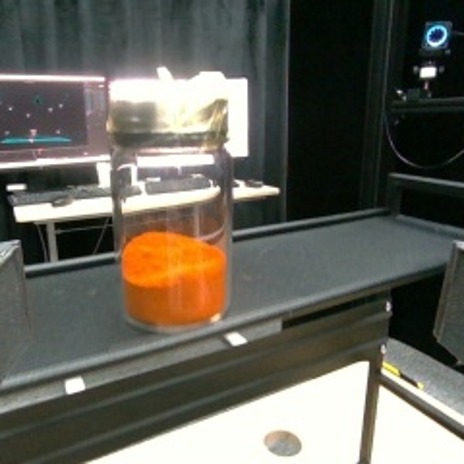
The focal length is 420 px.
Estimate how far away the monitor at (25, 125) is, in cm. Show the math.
Real size ≈ 37.9 cm
Opposite edges: (23, 76), (28, 168)
Size in the image = √((28 - 23)² + (168 - 76)²) = 92 px
Distance from the camera = focal length × real size / size in the image = 420 × 37.9 / 92 = 173.0 cm
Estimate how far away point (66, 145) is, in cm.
186.0
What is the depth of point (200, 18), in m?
2.10
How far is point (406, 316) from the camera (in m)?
1.41
